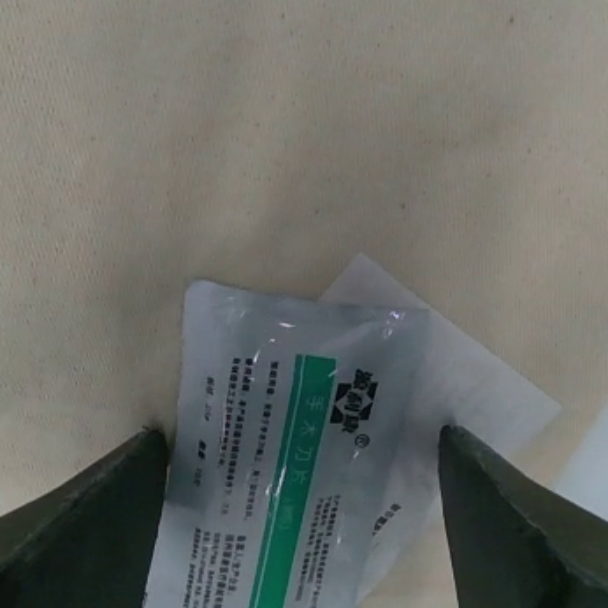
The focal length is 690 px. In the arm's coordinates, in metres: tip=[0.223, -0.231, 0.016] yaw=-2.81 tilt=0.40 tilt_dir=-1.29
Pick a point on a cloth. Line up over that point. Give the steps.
Cloth: at (512, 99)
Where the gripper would land: (303, 436)
Offset right in the picture ≈ 0.038 m
Offset up in the picture ≈ 0.070 m
Picture right, in the arm's axes = (cos(yaw), sin(yaw)) = (cos(-2.81), sin(-2.81)) = (-0.946, -0.326)
Picture up, in the arm's axes = (-sin(yaw), cos(yaw)) = (0.326, -0.946)
Move = offset right × picture right + offset up × picture up = 0.038 × (-0.946, -0.326) + 0.070 × (0.326, -0.946) = (-0.013, -0.079) m
New position = tip + move = (0.223, -0.231) + (-0.013, -0.079) = (0.210, -0.310) m
Length of the move = √((-0.013)² + (-0.079)²) = 0.080 m
Already lined up (within 0.02 m)? 0.080 ≥ 0.02, so no
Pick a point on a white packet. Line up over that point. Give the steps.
White packet: at (297, 387)
Where the gripper would land: (303, 436)
Offset right in the picture ≈ -0.001 m
Offset up in the picture ≈ 0.016 m
Picture right, in the arm's axes = (cos(yaw), sin(yaw)) = (cos(-2.81), sin(-2.81)) = (-0.946, -0.326)
Picture up, in the arm's axes = (-sin(yaw), cos(yaw)) = (0.326, -0.946)
Move = offset right × picture right + offset up × picture up = -0.001 × (-0.946, -0.326) + 0.016 × (0.326, -0.946) = (0.006, -0.015) m
New position = tip + move = (0.223, -0.231) + (0.006, -0.015) = (0.229, -0.246) m
Length of the move = √(0.006² + (-0.015)²) = 0.016 m
Already lined up (within 0.02 m)? 0.016 < 0.02, so yes
